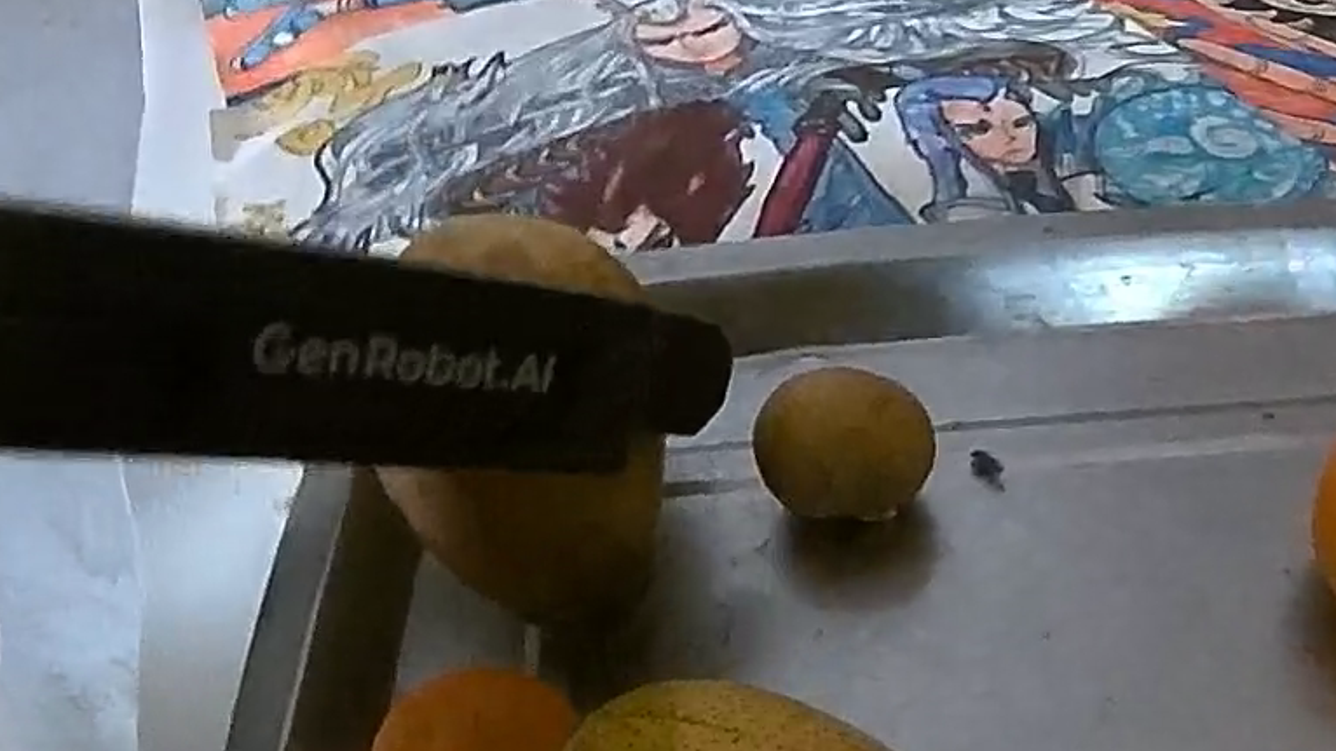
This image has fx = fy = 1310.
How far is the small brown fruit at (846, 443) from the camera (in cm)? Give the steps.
Actual size ≈ 3.0 cm
Endpoints: (754, 443), (933, 443)
Size in pixels = 933 - 754 = 179 px
Depth = focal length × actual size / size in pixels = 1310 × 3.0 / 179 = 22.0 cm
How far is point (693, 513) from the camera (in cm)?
23.0
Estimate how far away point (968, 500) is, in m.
0.22
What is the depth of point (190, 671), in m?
0.22
